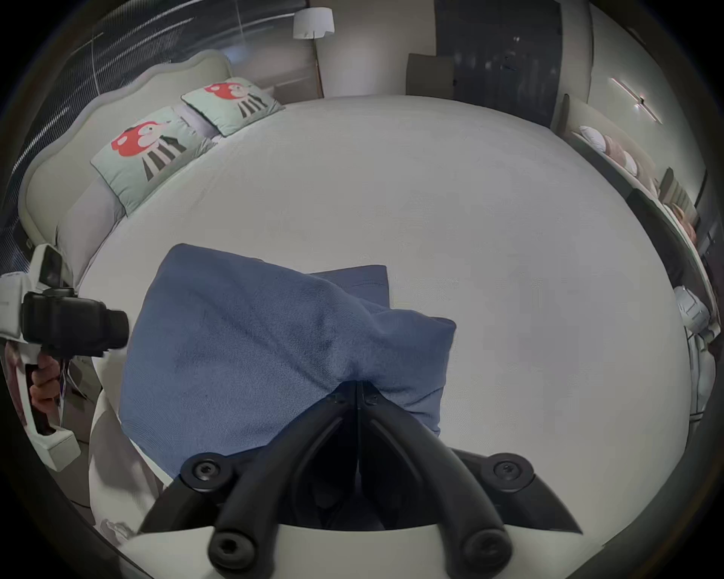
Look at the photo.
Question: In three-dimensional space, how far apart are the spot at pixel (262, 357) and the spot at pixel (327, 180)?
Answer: My estimate is 23.4 cm.

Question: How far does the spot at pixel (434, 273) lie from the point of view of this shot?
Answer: I'd say 16.5 cm.

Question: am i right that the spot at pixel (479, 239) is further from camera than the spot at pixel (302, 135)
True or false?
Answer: false

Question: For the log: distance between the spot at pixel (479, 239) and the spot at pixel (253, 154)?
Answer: Approximately 48.2 cm.

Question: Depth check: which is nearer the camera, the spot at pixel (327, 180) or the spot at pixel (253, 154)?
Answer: It's the spot at pixel (327, 180).

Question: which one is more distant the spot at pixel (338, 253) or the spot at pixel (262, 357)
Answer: The spot at pixel (338, 253) is deeper.

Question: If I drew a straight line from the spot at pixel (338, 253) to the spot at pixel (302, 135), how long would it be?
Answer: Roughly 41.9 cm in a straight line.

